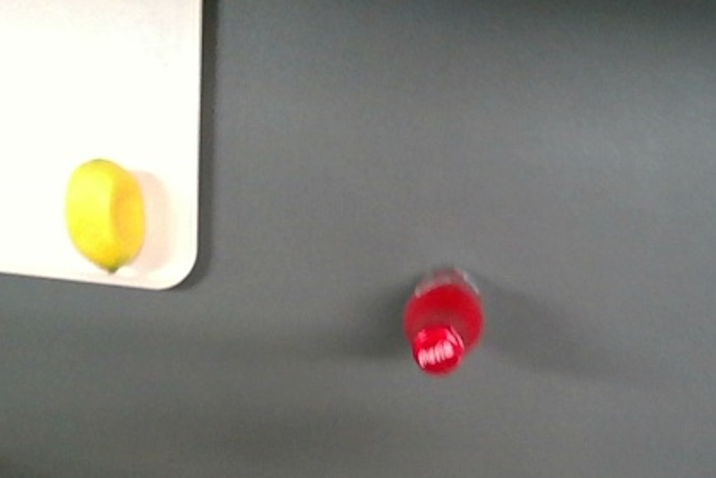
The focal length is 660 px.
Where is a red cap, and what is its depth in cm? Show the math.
Pixel: (437, 346)
Opposite edges: (413, 350), (465, 350)
Size in the image = 465 - 413 = 52 px
Physical size ≈ 2.8 cm
Distance = focal length · physical size / size in the image = 660 · 2.8 / 52 = 35.5 cm
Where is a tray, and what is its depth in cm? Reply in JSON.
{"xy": [36, 48], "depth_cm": 50.5}
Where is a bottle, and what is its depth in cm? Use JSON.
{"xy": [444, 314], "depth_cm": 37.8}
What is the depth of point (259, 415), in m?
0.564
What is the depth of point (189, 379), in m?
0.561
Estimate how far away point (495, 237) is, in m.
0.517
